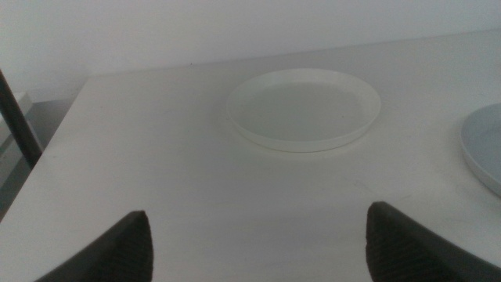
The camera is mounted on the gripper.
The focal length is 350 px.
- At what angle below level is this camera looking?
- approx. 34 degrees
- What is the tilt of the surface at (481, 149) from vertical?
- approx. 88 degrees
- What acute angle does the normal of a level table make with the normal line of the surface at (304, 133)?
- approx. 1 degree
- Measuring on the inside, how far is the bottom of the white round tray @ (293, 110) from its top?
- approx. 1.4 cm
